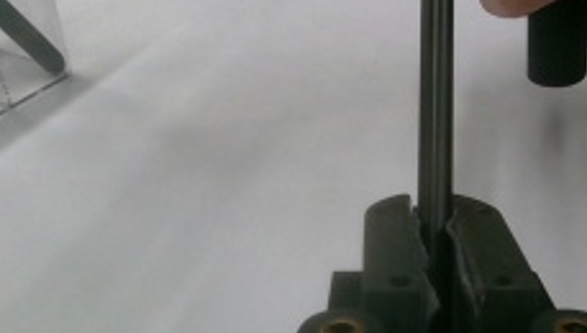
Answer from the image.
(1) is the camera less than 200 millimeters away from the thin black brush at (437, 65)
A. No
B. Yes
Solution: B. Yes
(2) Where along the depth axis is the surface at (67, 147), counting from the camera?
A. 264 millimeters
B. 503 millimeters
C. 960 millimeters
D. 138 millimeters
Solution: A. 264 millimeters
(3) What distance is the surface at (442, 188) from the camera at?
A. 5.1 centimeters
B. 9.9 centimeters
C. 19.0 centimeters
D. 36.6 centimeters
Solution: B. 9.9 centimeters
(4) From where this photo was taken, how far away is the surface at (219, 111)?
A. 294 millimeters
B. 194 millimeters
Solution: A. 294 millimeters
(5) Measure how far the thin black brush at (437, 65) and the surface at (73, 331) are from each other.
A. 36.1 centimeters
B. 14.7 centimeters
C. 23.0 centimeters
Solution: B. 14.7 centimeters
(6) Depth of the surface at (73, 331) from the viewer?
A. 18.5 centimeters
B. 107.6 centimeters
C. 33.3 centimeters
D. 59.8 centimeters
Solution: A. 18.5 centimeters
